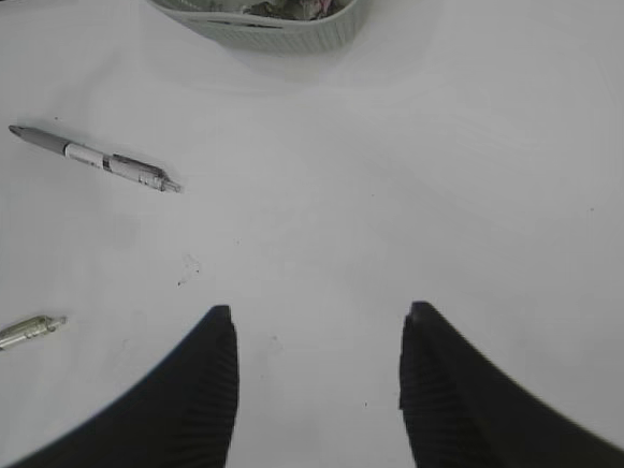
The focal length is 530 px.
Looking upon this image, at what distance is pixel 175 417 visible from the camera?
7.7 centimetres

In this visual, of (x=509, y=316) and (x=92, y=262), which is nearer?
(x=509, y=316)

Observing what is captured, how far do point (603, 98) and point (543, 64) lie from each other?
0.150 feet

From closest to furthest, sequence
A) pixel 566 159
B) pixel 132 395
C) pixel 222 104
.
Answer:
pixel 132 395, pixel 566 159, pixel 222 104

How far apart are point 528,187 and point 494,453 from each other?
335 mm

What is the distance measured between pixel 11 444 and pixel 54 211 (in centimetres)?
18.9

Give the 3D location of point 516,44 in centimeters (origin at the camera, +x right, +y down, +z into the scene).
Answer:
(14.5, -13.5, 37.0)

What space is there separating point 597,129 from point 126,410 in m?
0.374

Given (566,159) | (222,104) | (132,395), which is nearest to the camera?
(132,395)

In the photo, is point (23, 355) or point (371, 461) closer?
point (371, 461)

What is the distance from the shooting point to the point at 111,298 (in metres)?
0.421

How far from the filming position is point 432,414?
0.096 m

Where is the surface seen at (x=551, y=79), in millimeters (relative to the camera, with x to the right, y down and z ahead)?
(168, -108, 366)

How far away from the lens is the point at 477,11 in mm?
374

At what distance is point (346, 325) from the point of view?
15.37 inches

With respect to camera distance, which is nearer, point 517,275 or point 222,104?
point 517,275

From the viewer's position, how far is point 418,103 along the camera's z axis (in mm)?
381

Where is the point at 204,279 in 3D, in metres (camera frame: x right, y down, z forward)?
(-0.082, 0.035, 0.409)

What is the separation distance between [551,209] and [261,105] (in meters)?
0.224

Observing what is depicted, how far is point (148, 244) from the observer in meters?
0.416

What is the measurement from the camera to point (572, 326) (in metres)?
0.365

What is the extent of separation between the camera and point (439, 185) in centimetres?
37.9

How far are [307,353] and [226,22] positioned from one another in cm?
23.6
